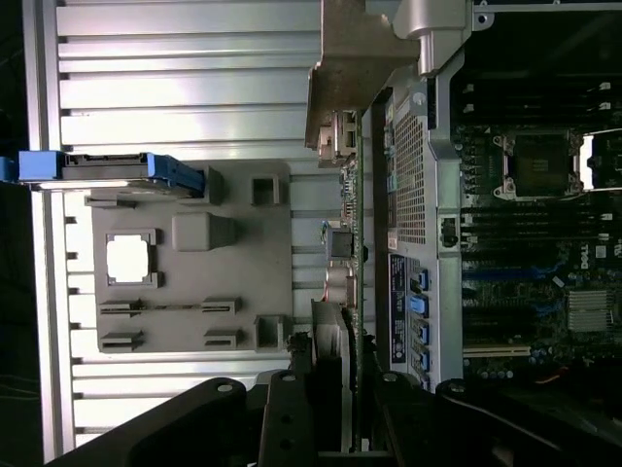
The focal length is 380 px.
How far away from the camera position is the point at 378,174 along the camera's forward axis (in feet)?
1.345

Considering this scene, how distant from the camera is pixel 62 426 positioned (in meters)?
0.436

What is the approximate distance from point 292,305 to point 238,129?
0.204 meters

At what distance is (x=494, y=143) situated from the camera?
0.408 meters

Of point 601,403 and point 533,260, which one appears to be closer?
point 601,403

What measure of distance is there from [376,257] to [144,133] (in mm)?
292

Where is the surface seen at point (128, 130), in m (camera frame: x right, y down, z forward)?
(-0.203, -0.120, 0.426)

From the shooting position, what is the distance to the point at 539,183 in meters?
0.408

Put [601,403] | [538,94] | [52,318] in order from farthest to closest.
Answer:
[52,318], [538,94], [601,403]

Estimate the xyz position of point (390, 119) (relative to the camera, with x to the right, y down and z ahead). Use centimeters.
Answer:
(8.1, -12.1, 38.7)

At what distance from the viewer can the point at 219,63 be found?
42.3 centimetres

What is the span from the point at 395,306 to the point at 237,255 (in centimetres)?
18.1

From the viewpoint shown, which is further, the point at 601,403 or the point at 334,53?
the point at 601,403

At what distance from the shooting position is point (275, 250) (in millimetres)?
424

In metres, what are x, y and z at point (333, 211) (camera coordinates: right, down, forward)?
(0.027, -0.030, 0.428)

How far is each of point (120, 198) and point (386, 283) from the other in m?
0.290

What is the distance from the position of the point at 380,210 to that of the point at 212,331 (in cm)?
22.6

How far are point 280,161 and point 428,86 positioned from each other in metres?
0.192

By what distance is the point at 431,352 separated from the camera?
0.278 meters

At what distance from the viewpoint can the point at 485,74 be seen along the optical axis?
0.395 metres

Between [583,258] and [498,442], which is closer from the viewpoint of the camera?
[498,442]

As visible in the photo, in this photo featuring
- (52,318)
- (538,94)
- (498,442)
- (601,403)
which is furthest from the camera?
(52,318)

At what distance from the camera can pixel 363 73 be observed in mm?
107
